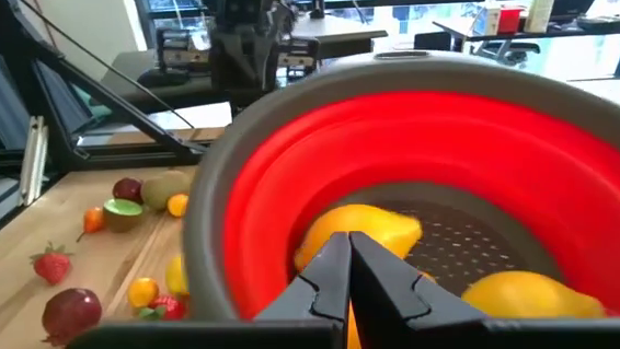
Operator: Figure out whether the surface at 0,35 or the surface at 325,167 is nearer the camera.
Options: the surface at 325,167 | the surface at 0,35
Robot: the surface at 325,167
Operator: Verify: the surface at 397,154 has smaller depth from the camera than the surface at 506,80.
Options: No | Yes
Robot: No
Operator: Could you check which is nearer to the camera, the surface at 500,206 or the surface at 73,329?
Options: the surface at 73,329 | the surface at 500,206
Robot: the surface at 500,206
Operator: The surface at 511,232 — depth?
Options: 57 centimeters | 18 centimeters | 32 centimeters
Robot: 18 centimeters
Operator: What is the distance between the surface at 0,35 and the surface at 506,80, measured point to point?
Options: 245 centimeters | 69 centimeters | 130 centimeters
Robot: 69 centimeters
